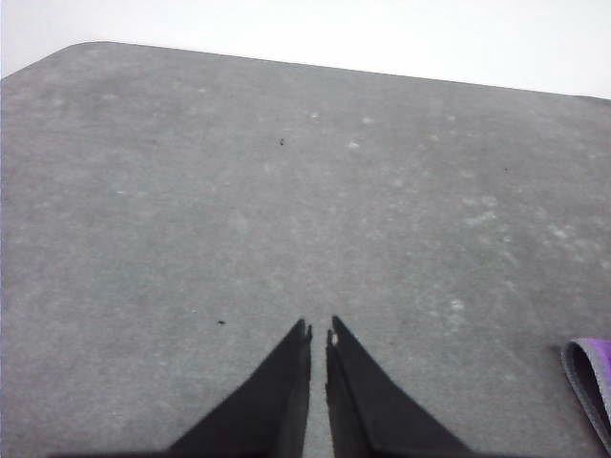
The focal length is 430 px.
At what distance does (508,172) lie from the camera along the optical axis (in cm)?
46.0

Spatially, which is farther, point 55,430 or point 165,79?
point 165,79

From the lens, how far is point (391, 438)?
0.071 metres

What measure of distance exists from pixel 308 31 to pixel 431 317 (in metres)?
0.532

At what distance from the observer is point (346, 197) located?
0.387 meters

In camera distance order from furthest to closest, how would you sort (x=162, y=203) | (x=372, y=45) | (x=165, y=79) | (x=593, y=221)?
(x=372, y=45)
(x=165, y=79)
(x=593, y=221)
(x=162, y=203)

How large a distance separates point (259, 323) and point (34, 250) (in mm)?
163

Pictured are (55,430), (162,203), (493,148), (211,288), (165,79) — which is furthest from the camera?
(165,79)

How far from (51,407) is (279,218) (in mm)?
197

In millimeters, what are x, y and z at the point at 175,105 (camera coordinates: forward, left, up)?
(513, 168, 145)

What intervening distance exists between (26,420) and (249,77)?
0.521m

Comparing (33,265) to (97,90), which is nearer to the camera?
(33,265)

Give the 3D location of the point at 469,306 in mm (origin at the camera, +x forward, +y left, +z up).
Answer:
(292, -102, -53)

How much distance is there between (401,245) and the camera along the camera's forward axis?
13.35 inches

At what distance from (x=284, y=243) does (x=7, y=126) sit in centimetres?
32.0

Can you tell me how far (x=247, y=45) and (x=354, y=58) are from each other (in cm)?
16.9

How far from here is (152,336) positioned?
0.247 m

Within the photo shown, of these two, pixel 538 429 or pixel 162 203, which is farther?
pixel 162 203

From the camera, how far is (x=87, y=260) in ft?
0.954

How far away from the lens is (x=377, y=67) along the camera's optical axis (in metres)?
0.691

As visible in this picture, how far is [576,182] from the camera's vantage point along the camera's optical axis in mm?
456

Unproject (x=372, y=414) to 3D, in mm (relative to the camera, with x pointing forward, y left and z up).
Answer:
(78, -10, -33)

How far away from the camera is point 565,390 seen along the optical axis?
0.245 metres
